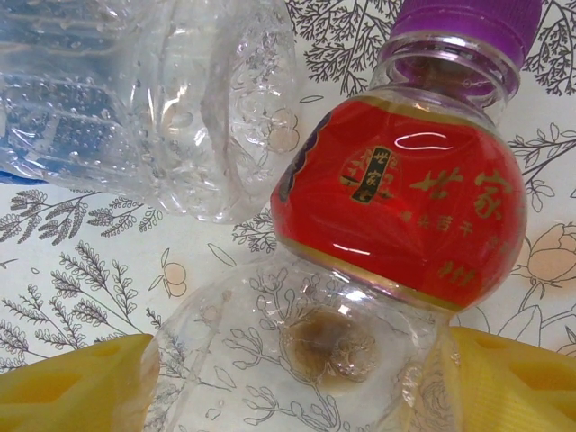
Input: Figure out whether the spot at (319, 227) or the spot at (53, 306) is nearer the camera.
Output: the spot at (319, 227)
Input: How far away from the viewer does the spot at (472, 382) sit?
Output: 78 mm
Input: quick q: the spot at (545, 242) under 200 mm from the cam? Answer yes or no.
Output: yes
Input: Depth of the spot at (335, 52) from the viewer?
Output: 114 mm
